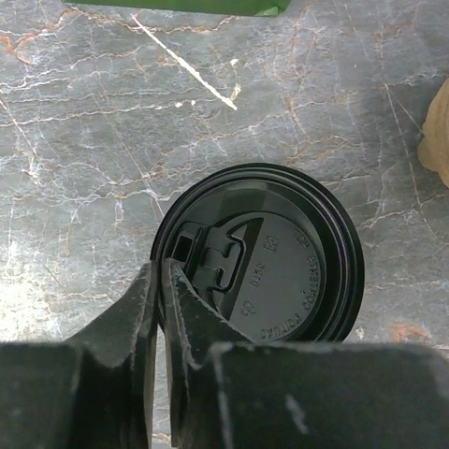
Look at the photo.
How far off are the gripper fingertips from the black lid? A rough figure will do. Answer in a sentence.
The fingertips are 48 millimetres from the black lid.
